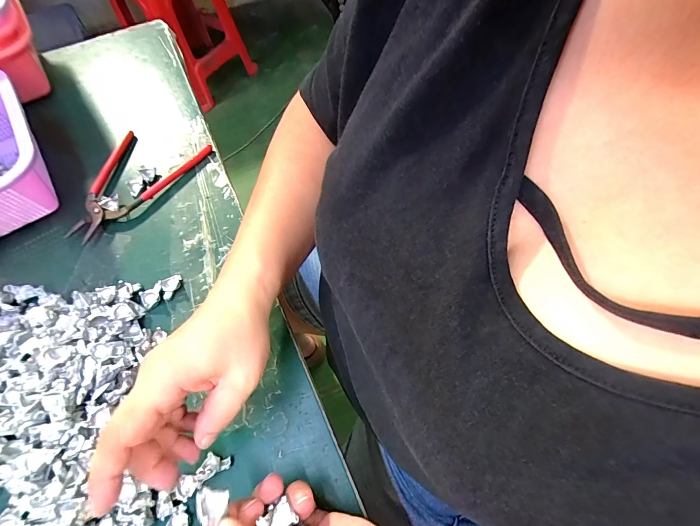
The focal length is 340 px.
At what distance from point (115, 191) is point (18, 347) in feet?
0.571

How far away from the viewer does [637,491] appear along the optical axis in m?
0.113

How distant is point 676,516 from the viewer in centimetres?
10.6

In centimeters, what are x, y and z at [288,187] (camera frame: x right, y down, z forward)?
(-5.0, -6.2, 28.2)

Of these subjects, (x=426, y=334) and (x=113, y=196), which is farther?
(x=113, y=196)

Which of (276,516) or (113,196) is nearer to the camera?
(276,516)

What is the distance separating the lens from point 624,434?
11.4 cm

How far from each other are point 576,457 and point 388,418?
10.9 centimetres

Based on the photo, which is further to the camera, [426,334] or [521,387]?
[426,334]

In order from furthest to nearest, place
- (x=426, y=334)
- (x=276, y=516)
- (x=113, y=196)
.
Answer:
(x=113, y=196), (x=276, y=516), (x=426, y=334)

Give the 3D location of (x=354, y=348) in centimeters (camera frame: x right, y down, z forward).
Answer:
(0.3, 6.0, 24.0)

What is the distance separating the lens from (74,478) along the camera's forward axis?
0.238 m

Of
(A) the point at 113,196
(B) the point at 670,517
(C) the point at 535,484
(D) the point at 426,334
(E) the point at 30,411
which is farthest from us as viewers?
(A) the point at 113,196

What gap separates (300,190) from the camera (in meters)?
0.283

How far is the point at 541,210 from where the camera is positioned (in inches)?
5.58

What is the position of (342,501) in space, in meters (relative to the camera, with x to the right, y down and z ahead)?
(-0.006, 0.171, 0.246)

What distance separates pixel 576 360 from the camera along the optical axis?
0.415 feet

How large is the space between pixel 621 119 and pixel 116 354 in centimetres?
35.3

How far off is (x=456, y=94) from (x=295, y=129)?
18.0 centimetres

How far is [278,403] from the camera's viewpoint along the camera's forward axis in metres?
0.277

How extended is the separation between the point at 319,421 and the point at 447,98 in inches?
9.42

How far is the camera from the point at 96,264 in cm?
33.7
